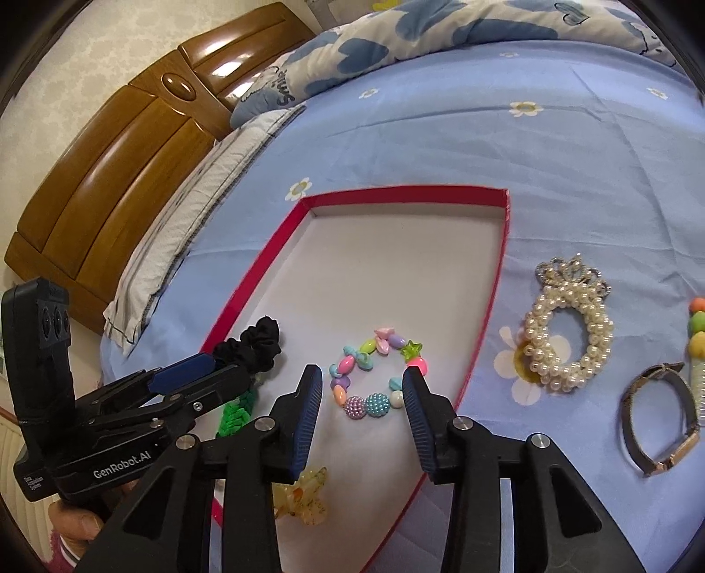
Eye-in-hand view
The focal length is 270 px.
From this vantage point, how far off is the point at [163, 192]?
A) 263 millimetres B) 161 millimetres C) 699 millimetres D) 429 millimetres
C) 699 millimetres
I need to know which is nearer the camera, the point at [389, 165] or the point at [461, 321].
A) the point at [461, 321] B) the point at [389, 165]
A) the point at [461, 321]
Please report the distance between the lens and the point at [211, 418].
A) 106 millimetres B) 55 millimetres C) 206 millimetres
C) 206 millimetres
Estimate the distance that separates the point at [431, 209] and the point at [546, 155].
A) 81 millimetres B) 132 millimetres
B) 132 millimetres
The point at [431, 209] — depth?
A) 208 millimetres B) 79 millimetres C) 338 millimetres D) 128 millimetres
A) 208 millimetres
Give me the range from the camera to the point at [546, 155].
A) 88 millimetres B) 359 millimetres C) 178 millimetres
C) 178 millimetres
